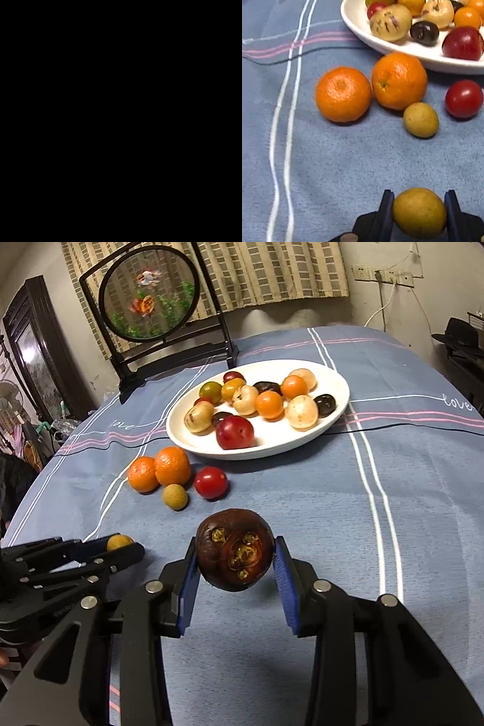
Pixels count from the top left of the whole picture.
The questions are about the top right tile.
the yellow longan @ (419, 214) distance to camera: 0.10m
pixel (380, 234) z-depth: 0.08m
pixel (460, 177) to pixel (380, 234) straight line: 0.09m
